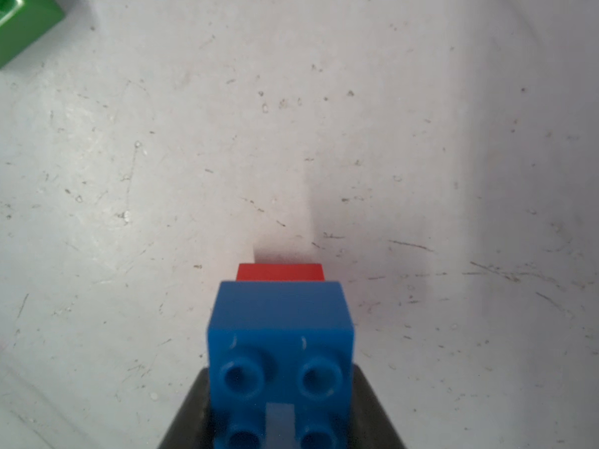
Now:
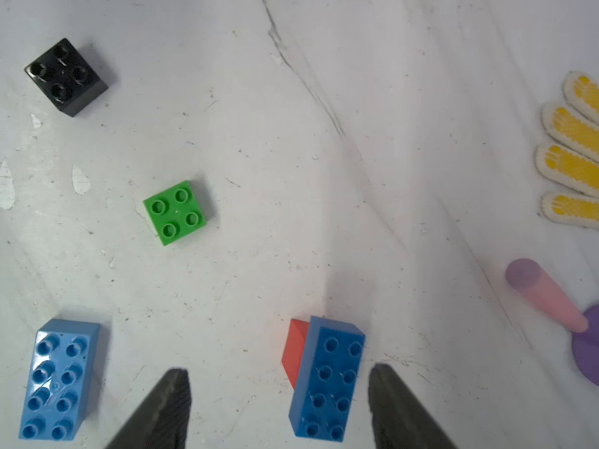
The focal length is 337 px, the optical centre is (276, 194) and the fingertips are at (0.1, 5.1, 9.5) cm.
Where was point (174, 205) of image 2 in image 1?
out of view
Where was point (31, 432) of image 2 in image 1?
out of view
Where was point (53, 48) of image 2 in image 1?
out of view
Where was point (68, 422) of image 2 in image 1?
out of view
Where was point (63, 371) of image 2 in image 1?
out of view
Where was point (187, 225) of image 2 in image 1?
out of view
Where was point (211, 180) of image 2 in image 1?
out of view
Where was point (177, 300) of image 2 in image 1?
[50, 186]
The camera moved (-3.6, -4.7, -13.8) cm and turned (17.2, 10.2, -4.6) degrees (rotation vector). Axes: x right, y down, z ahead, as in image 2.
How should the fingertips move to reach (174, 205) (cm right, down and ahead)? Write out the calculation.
In image 1: out of view, so can't triangulate
Depth ~ 22.7 cm
Right of the camera = (x - centre x) * depth / focal length = (174 - 276) * 22.7 / 337 = -6.9 cm
Down from the camera = (y - centre y) * depth / focal length = (205 - 194) * 22.7 / 337 = 0.7 cm
From the fingertips = (right, down, depth) - fingertips = (-6.9, 0.7, 22.7) - (0.1, 5.1, 9.5) = (-7.0, -4.4, 13.2) cm
Between the fingers? no
